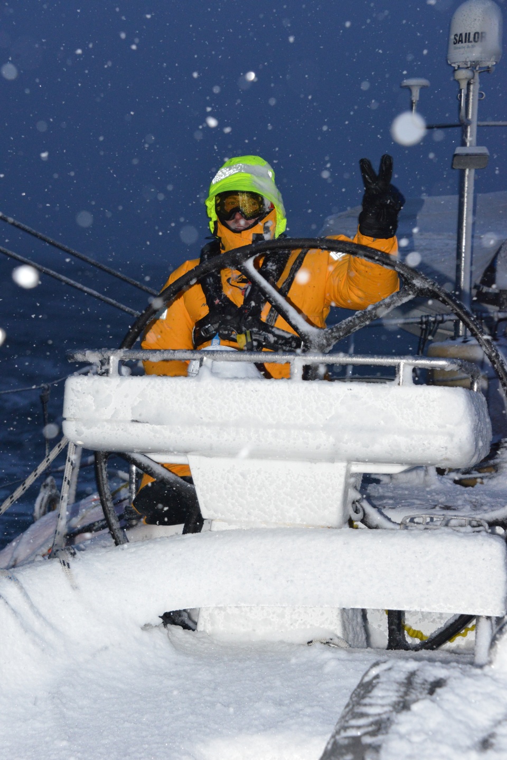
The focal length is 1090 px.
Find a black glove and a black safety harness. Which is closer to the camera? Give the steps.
Black glove: pixel (379, 200), depth ≈ 310.7 cm
Black safety harness: pixel (250, 308), depth ≈ 360.9 cm
Depths: 310.7 < 360.9
Closer to the camera: black glove
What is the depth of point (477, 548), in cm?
273.6
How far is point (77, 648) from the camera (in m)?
2.797
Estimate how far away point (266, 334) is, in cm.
338.6
